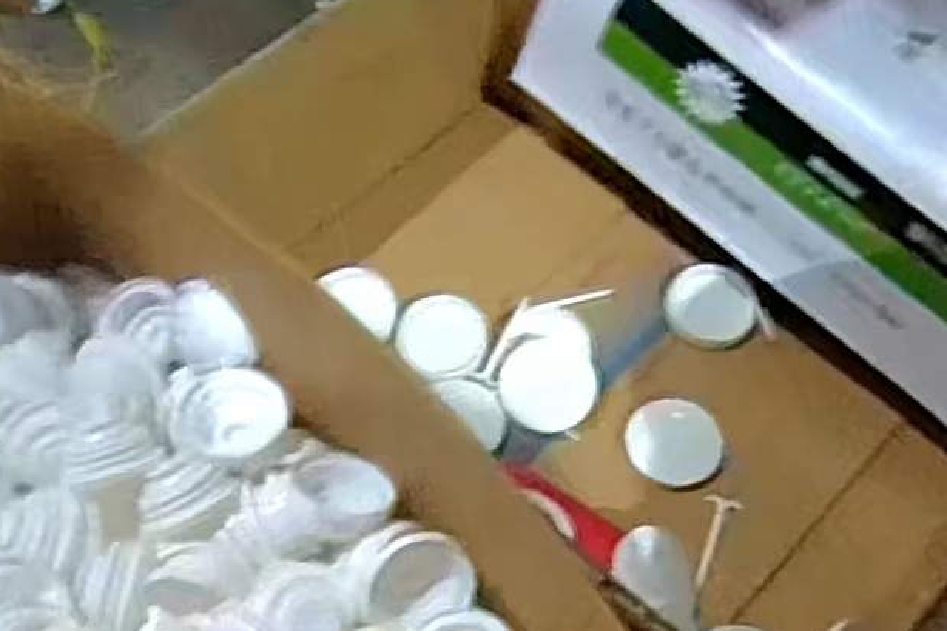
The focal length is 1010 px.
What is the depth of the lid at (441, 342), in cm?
98.1
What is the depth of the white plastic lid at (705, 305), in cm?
102.5
